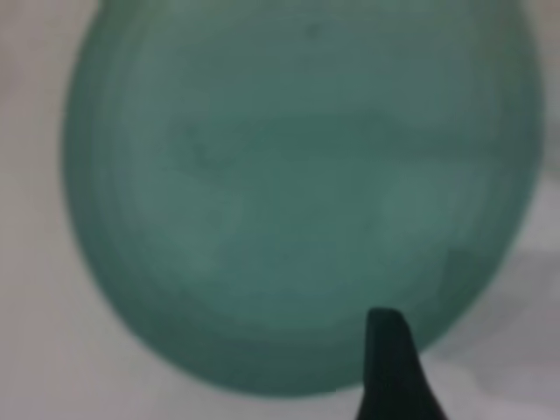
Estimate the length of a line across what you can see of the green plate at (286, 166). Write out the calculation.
True size ≈ 21.6 cm
Edges: (67, 198), (528, 198)
Apparent size = 528 − 67 = 461 px
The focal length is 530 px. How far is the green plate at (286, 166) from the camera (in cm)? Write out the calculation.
Depth = focal length × true size / apparent size = 530 × 21.6 / 461 = 24.8 cm
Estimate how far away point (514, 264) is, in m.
0.196
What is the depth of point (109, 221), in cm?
26.8
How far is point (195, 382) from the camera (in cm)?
25.2
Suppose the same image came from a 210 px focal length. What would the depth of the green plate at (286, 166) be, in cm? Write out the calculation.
Depth = focal length × true size / apparent size = 210 × 21.6 / 461 = 9.8 cm
